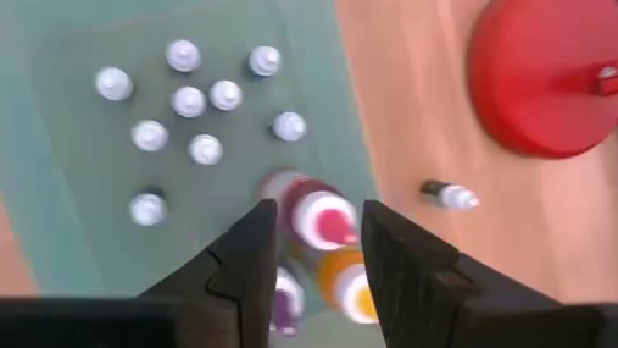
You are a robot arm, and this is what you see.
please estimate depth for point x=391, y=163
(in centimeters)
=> 30.7
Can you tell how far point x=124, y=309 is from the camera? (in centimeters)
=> 3.5
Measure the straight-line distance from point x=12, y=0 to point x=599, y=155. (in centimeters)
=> 46.6
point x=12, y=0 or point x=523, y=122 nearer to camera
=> point x=12, y=0
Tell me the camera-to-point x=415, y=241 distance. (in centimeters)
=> 8.3
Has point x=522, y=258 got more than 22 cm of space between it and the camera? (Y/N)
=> Y
